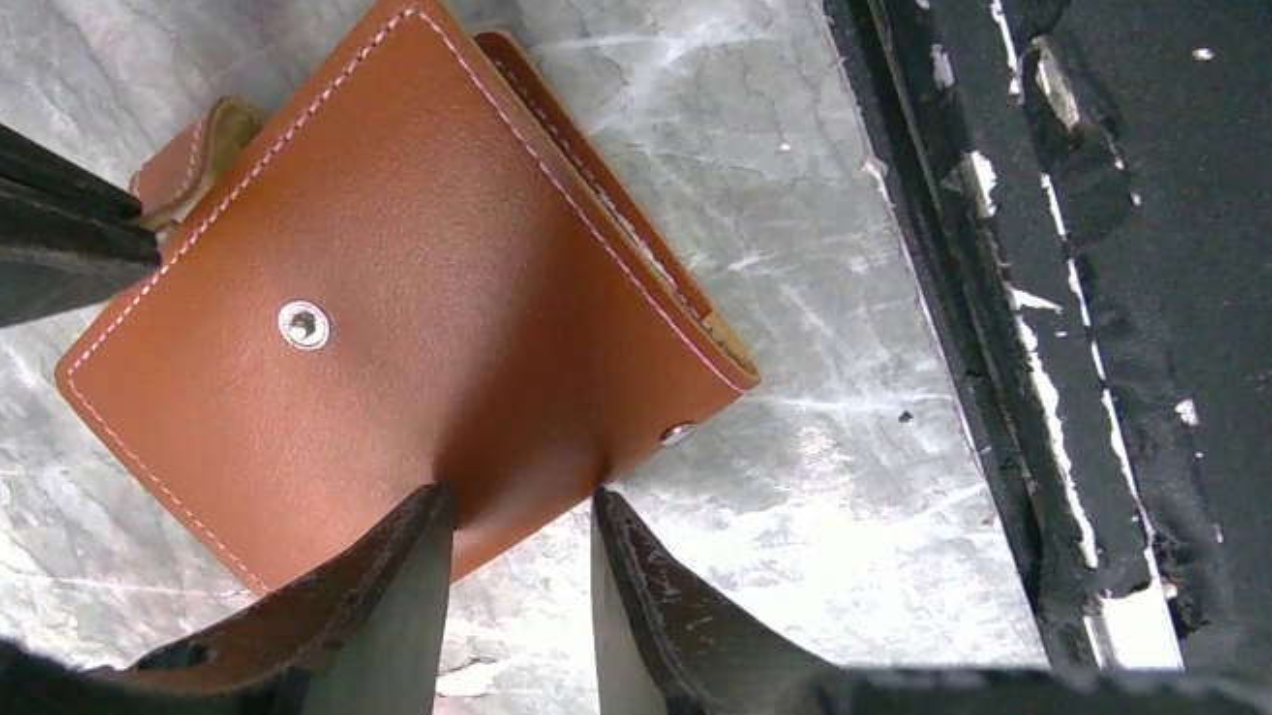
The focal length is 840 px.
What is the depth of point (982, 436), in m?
0.14
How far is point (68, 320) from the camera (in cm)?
16.9
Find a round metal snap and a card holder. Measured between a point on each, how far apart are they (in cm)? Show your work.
Round metal snap: pixel (302, 324), depth ≈ 13.6 cm
Card holder: pixel (423, 314), depth ≈ 13.2 cm
Difference across the image ≈ 2.0 cm
Depth difference = 13.6 - 13.2 = 0.4 cm
Distance = √(difference across the image² + depth difference²) = √(2.0² + 0.4²) = 2.0 cm
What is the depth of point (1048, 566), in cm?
14.8
